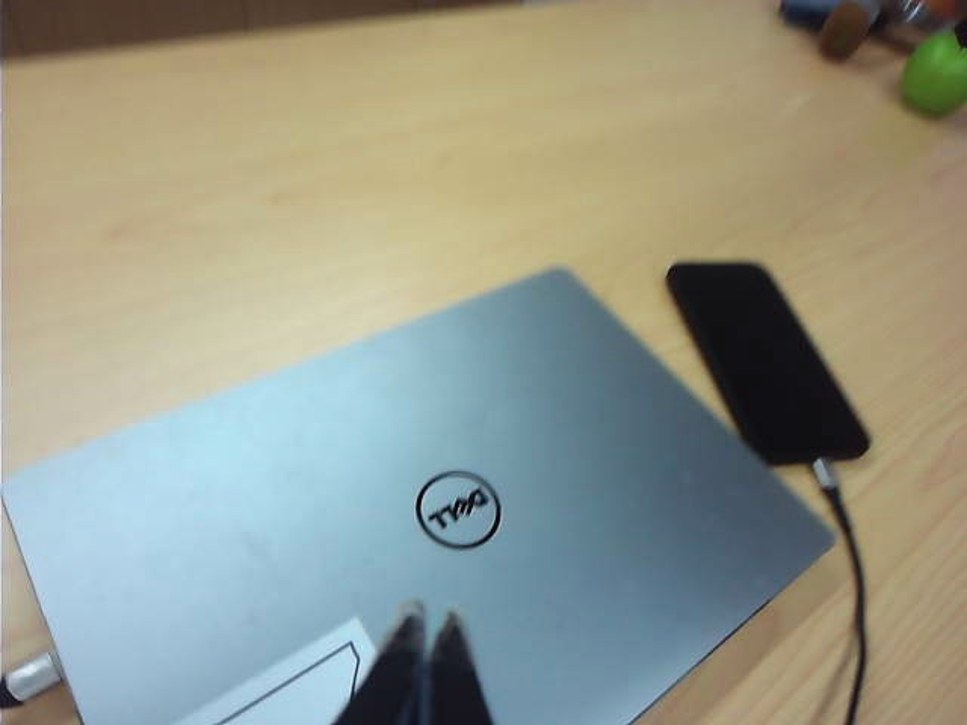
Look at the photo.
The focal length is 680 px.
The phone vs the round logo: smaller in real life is the round logo.
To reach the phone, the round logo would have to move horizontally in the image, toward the right.
